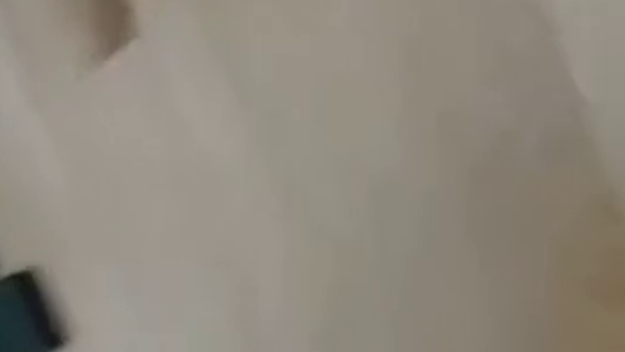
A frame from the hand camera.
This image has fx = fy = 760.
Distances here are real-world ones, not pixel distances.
dist the point at (236, 203) to the point at (29, 199)? Spell it out.
Answer:
eight centimetres
Which one is more in the foreground, the point at (54, 308) or the point at (288, 73)?
Answer:
the point at (288, 73)
depth of the point at (236, 203)
Spell it out.
Answer:
eighteen centimetres
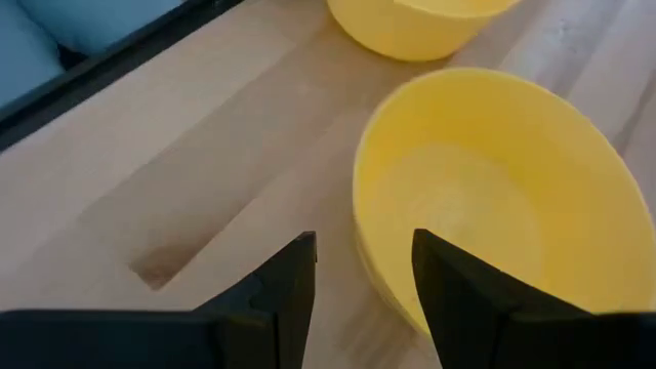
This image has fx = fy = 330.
dist the point at (448, 181) to the point at (279, 92)? Spell it out.
Answer:
ten centimetres
depth of the point at (396, 156)
Spell it out.
Answer:
sixteen centimetres
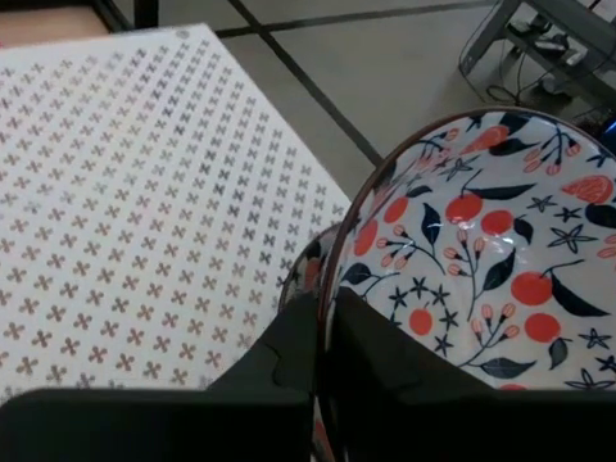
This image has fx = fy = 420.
dist the point at (291, 377) to the point at (390, 99)? Spell it out.
Answer:
two hundred twenty-one centimetres
depth of the point at (403, 302)
Spell it out.
Answer:
sixteen centimetres
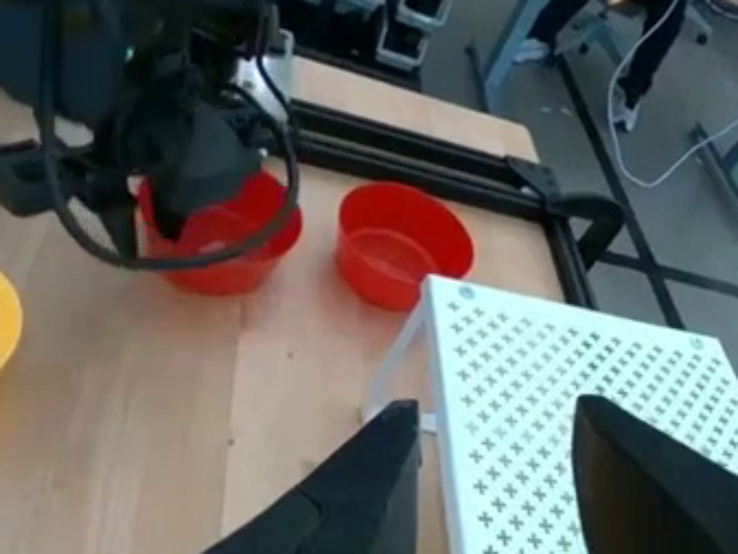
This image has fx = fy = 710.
dist the point at (298, 101) to the point at (717, 31)? Spell it out.
Answer:
four hundred fifty-four centimetres
depth of the point at (717, 31)
Spell it out.
Answer:
four hundred thirty-seven centimetres
